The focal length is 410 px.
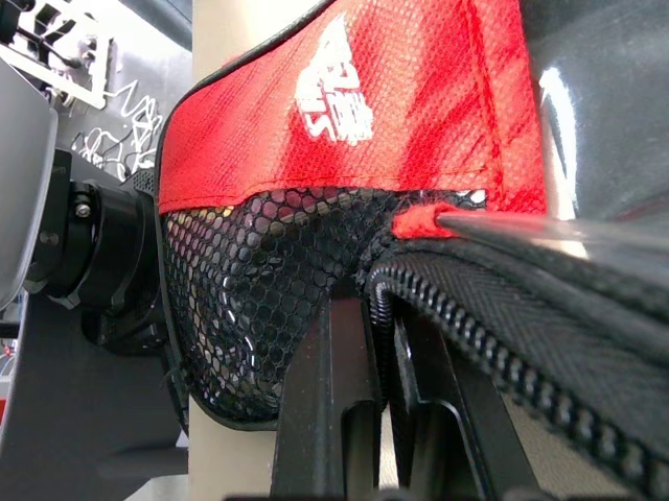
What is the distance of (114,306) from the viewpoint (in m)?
0.189

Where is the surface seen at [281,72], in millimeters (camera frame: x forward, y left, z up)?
(116, 13, 50)

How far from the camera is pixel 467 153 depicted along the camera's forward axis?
9.0cm

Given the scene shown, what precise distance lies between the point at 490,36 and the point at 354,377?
79mm

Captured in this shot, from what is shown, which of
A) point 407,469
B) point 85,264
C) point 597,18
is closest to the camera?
point 407,469

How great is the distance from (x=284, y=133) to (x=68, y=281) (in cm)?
12.3

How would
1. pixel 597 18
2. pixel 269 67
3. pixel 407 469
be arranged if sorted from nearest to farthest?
pixel 407 469, pixel 597 18, pixel 269 67

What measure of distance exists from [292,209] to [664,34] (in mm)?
89

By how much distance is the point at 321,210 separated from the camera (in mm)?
106

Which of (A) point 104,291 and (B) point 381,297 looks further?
(A) point 104,291

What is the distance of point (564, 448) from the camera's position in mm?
83

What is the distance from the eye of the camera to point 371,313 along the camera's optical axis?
0.238ft

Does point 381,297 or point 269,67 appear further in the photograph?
point 269,67

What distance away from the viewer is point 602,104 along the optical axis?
8.6 centimetres

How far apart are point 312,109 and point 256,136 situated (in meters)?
0.020

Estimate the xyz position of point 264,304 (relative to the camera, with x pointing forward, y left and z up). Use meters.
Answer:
(0.114, 0.017, -0.015)

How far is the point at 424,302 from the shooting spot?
0.220 ft

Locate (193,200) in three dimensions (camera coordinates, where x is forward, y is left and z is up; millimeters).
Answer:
(133, 43, 16)

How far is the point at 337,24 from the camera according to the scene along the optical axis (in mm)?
106

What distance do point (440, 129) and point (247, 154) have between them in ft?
0.182

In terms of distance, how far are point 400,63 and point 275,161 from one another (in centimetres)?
4.0

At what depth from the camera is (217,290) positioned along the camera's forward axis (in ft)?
0.391

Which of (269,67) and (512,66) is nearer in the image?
(512,66)
